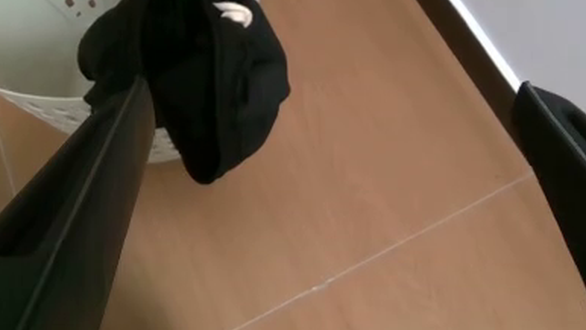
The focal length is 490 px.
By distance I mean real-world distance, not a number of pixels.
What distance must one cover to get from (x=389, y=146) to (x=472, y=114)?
0.555 ft

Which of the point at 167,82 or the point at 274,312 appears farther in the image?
the point at 274,312

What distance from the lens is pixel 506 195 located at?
2.752 feet

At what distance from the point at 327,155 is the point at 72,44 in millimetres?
488

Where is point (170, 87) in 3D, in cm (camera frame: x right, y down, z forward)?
(-12.7, -8.2, 51.3)

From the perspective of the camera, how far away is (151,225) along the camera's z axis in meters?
0.82

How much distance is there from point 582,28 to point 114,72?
582mm

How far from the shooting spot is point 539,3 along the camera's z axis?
66.9cm

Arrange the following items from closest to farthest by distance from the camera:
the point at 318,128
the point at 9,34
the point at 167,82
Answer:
the point at 167,82
the point at 9,34
the point at 318,128

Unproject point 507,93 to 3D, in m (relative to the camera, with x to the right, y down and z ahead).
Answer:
(0.367, -0.122, 0.825)

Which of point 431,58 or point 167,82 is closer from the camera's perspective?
point 167,82

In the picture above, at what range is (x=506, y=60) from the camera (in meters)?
0.80

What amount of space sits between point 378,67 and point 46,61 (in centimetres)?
58.1

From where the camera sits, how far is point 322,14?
949 millimetres

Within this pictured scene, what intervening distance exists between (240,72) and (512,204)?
1.874 ft

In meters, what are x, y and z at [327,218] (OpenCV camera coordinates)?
(0.058, 0.086, 0.823)

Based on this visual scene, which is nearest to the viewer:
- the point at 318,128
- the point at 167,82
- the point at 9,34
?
the point at 167,82

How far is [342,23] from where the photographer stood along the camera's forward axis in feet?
3.09

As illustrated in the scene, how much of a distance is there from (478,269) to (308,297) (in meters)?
0.28

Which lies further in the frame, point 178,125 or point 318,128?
point 318,128

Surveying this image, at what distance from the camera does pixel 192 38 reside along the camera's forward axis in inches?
20.56

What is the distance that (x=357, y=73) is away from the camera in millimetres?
907

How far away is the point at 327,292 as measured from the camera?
30.99 inches
